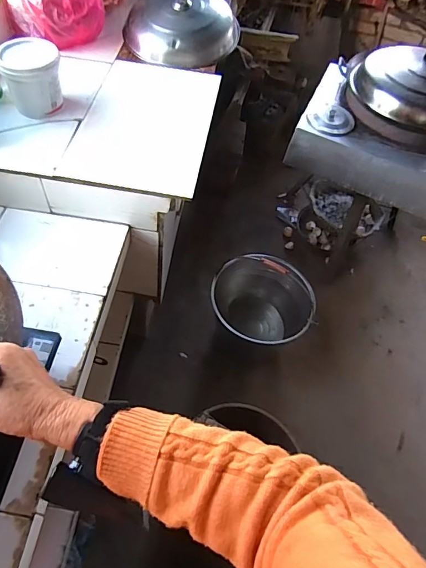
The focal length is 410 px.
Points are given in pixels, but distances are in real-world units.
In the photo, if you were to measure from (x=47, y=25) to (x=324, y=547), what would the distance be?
4.133ft

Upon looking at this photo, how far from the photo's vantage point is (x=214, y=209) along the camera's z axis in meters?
1.84

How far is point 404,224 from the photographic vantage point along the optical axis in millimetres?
1951

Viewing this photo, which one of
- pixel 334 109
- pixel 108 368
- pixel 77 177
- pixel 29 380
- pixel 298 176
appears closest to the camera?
pixel 29 380

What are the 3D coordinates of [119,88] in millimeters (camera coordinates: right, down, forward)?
(-248, -515, 1040)

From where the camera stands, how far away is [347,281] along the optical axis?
1.74 m

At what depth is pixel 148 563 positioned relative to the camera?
1.12m

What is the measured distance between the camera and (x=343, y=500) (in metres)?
0.28

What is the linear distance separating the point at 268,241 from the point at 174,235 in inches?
24.46

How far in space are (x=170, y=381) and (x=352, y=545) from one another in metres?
1.21

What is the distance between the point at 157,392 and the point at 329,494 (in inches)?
45.49

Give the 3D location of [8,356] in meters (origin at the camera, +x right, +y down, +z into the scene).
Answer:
(-0.184, 0.064, 0.354)

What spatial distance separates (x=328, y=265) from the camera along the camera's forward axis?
1.70 meters

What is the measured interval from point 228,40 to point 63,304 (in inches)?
35.89

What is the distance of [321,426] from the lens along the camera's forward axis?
139.6 cm

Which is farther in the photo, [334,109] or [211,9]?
[334,109]

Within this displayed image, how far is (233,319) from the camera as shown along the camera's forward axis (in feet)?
4.93

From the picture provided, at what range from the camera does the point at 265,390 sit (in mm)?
1441

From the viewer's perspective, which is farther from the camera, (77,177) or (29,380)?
(77,177)

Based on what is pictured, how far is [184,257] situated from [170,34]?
0.75m

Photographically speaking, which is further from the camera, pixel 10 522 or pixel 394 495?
pixel 394 495

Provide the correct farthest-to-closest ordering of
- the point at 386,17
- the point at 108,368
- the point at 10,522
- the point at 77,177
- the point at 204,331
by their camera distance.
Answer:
the point at 386,17
the point at 204,331
the point at 108,368
the point at 77,177
the point at 10,522

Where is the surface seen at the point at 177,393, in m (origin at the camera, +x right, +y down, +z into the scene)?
(-0.126, 0.381, 1.413)
